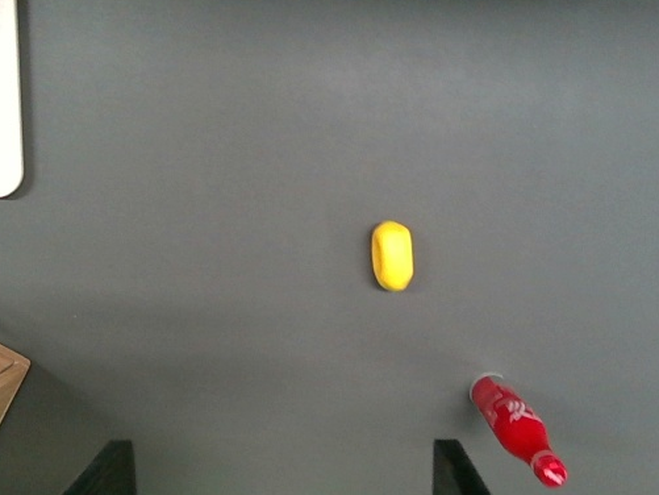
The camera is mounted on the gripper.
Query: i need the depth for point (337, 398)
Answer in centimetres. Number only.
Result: 65.6
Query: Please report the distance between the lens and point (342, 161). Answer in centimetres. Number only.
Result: 60.6
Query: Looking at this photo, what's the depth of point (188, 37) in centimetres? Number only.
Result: 57.2
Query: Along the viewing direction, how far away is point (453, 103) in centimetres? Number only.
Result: 60.4
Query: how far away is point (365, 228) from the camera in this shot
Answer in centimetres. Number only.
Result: 62.1
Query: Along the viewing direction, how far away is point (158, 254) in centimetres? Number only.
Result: 61.0
